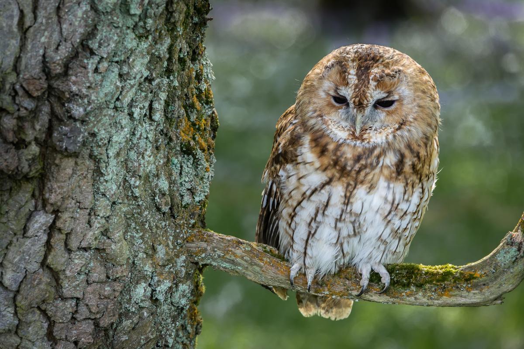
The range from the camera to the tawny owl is 0.998 m.
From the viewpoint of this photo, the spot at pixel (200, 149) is 0.933 m away.
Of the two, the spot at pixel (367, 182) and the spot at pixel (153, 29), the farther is the spot at pixel (367, 182).
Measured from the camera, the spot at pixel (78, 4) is 0.800 m away.
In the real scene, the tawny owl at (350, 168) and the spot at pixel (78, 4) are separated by 0.389 m, point to point.
